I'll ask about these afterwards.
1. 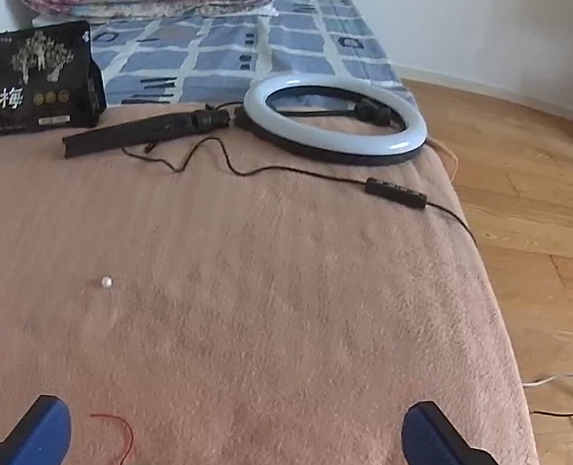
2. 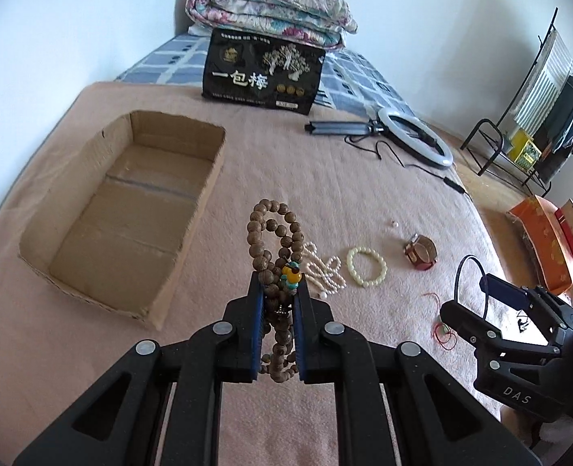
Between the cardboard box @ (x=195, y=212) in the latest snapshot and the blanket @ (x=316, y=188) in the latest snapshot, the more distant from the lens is the blanket.
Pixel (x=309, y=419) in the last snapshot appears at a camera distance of 0.20 m.
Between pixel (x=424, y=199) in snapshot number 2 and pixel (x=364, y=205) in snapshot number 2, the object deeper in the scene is pixel (x=424, y=199) in snapshot number 2.
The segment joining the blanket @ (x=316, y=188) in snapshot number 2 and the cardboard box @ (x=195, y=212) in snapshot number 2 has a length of 0.21 m.
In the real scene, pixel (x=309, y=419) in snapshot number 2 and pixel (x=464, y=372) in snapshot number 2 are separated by 0.25 m, point to point.
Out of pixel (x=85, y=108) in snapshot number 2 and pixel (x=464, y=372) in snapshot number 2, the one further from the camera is pixel (x=85, y=108) in snapshot number 2.
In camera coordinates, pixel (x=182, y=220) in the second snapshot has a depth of 0.28 m.
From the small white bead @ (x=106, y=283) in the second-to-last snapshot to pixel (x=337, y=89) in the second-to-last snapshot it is 0.49 m.
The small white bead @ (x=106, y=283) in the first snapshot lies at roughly 0.34 m from the camera.
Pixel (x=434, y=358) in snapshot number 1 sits 0.31 m from the camera.
